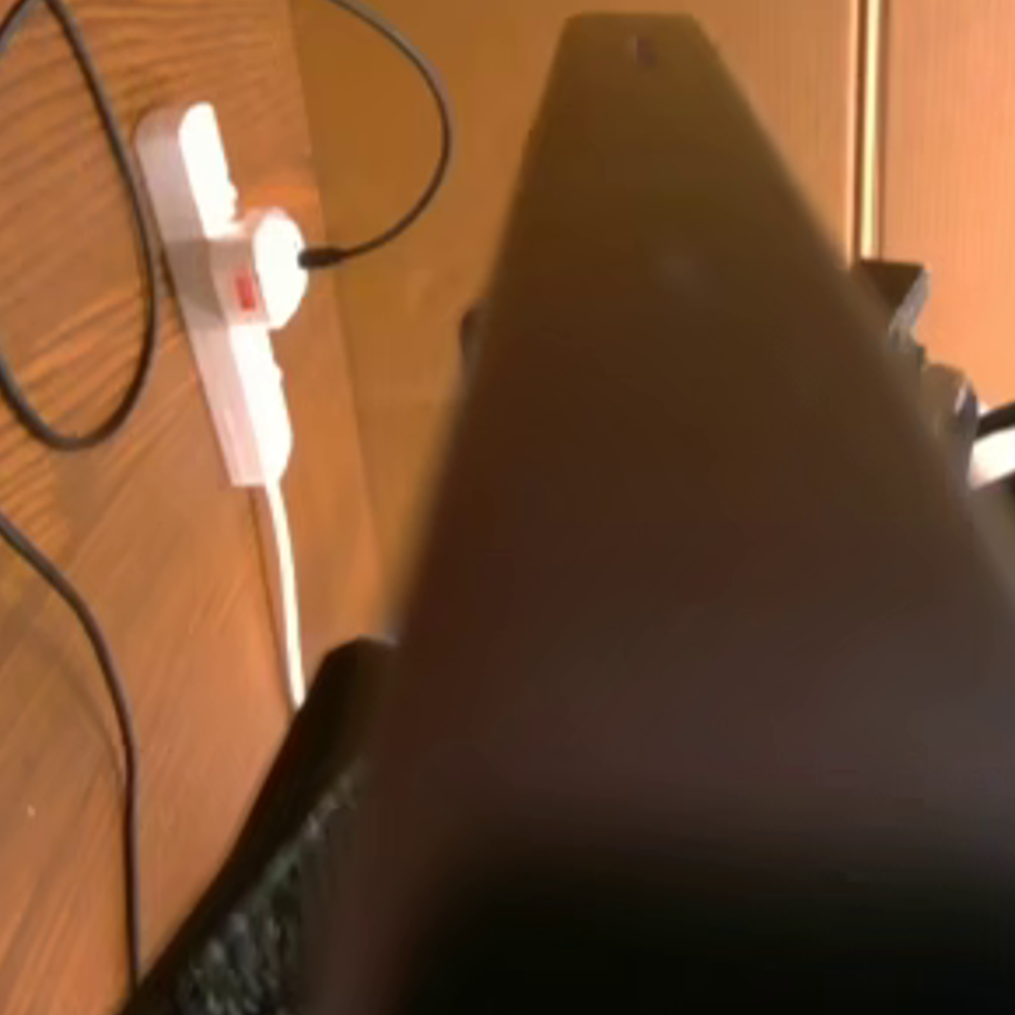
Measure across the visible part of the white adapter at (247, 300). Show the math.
True size: about 20.2 cm
Endpoints: (195, 106), (290, 458)
Size in the image = sqrt((290 - 195)^2 + (458 - 106)^2) = 365 px
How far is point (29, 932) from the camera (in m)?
0.388
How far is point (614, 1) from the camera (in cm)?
84.7
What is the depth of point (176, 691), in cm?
53.5
